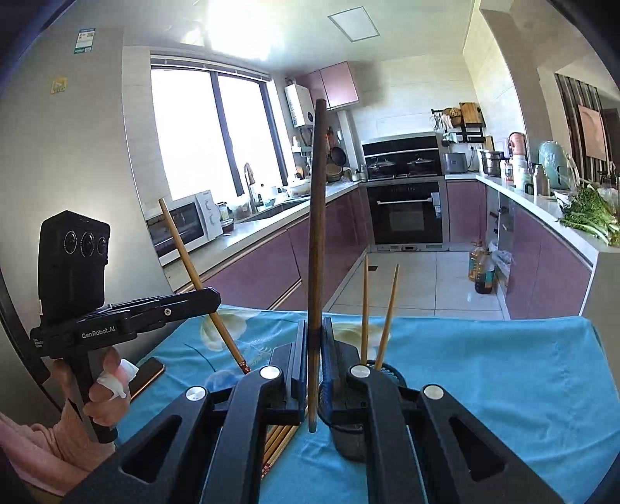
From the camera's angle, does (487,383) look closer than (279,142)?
Yes

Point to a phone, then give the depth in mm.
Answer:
[145,374], 385 mm

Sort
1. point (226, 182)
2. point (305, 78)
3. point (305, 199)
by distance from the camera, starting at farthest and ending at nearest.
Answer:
point (305, 78) → point (305, 199) → point (226, 182)

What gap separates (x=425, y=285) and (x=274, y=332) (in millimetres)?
1660

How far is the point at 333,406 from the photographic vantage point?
2.62 inches

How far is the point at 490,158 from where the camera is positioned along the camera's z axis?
1.388m

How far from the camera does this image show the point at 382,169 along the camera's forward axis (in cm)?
228.2

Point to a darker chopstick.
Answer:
(317, 217)

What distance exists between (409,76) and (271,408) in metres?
3.131

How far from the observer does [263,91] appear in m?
2.005

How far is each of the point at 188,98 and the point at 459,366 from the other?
6.858ft

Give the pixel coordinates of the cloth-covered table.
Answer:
(504, 380)

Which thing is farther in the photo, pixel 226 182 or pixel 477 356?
pixel 226 182

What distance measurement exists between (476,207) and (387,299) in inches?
51.29

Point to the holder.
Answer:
(388, 372)

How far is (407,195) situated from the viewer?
2143 millimetres

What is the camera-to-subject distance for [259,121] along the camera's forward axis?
2056 millimetres

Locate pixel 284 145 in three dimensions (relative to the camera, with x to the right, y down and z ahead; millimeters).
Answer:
(-288, -1294, 2264)

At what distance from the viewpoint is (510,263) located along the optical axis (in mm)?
1139

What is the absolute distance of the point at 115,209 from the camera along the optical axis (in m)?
0.440

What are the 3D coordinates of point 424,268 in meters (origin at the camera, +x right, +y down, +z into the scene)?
(1.036, 0.001, 2.014)
